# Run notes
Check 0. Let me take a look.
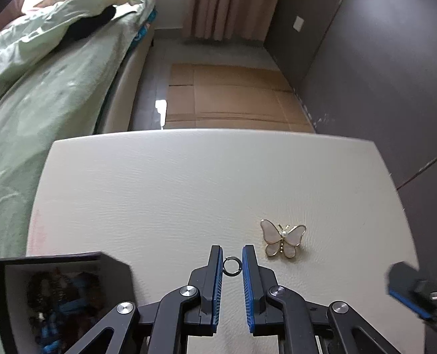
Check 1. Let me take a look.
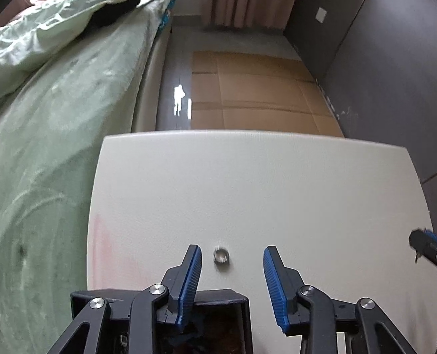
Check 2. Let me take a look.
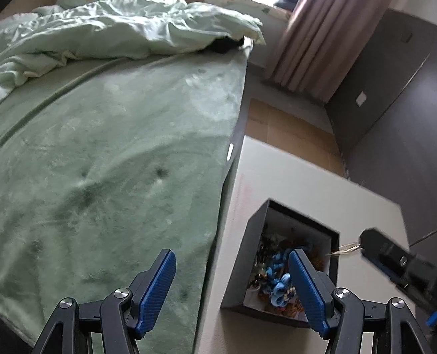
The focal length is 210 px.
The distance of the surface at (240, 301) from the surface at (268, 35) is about one hundred sixty-eight centimetres.
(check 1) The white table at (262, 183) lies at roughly nineteen centimetres from the camera.
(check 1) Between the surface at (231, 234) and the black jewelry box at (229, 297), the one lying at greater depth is the surface at (231, 234).
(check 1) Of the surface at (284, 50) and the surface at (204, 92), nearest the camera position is the surface at (204, 92).
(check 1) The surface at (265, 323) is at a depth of thirteen centimetres.
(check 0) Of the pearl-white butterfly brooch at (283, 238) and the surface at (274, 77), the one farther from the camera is the surface at (274, 77).
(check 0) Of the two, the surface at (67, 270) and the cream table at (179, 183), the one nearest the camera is the surface at (67, 270).
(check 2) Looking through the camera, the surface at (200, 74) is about forty-six centimetres away.
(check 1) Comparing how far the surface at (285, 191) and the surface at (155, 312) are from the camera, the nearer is the surface at (155, 312).
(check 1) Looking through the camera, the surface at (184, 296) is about eight centimetres away.
